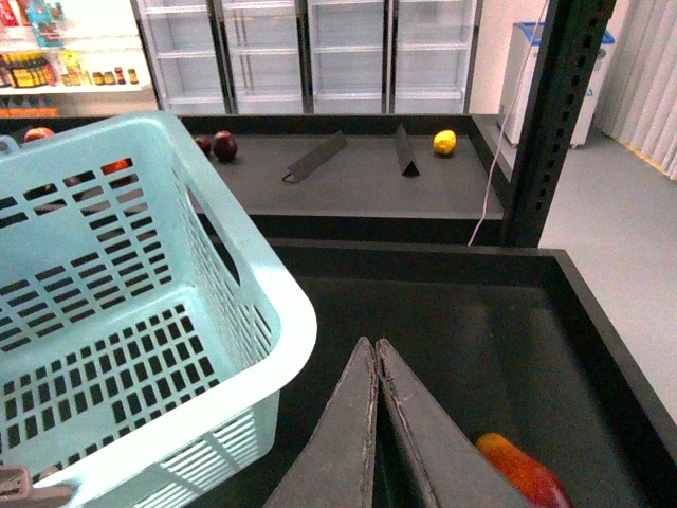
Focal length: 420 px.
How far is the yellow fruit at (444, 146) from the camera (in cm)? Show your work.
Physical size ≈ 8.3 cm
Opposite edges: (444, 130), (444, 157)
Size in pixels = 157 - 130 = 27 px
Depth = focal length × physical size / size in pixels = 420 × 8.3 / 27 = 129.1 cm
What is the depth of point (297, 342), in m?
0.203
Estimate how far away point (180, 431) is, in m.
0.175
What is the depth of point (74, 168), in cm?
33.8
